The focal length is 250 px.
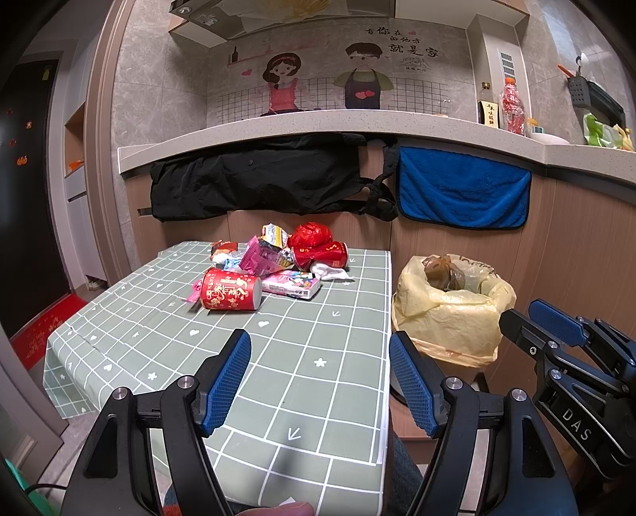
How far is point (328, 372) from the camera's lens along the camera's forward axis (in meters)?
0.259

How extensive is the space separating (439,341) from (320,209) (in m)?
0.379

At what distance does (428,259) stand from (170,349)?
1.662 ft

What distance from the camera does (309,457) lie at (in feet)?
0.541

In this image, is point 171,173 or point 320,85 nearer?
point 171,173

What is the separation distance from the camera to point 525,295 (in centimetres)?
49.3

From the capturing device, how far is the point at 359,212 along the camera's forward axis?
53.5cm

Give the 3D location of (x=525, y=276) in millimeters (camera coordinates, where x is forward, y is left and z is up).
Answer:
(497, -571, -23)

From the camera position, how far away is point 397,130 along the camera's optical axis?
43.9 cm

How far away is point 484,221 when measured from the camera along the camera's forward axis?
0.473 meters

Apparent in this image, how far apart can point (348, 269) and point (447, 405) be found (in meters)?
0.431

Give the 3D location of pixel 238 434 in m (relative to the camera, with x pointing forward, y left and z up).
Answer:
(0.181, 0.076, -0.156)

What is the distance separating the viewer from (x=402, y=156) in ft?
1.541

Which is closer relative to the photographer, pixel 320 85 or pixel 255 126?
pixel 255 126

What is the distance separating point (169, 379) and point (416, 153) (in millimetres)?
598

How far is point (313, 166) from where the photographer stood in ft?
1.673

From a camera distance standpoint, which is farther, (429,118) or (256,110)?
(256,110)
